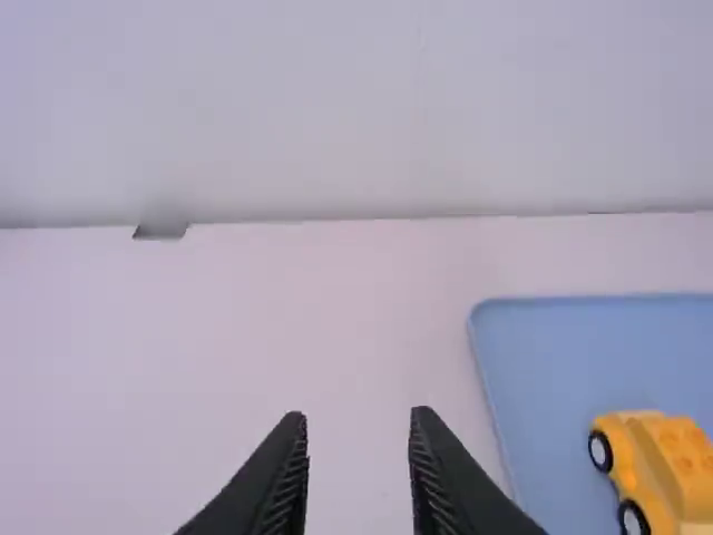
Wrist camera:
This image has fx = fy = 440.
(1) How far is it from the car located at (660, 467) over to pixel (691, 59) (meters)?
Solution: 0.43 meters.
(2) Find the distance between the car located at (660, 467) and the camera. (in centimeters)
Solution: 27 centimeters.
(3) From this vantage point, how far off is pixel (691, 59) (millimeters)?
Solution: 463 millimeters.
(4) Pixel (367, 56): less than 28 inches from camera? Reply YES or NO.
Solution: YES.
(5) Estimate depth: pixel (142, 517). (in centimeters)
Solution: 30 centimeters.
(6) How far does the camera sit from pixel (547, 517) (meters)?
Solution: 0.29 meters.
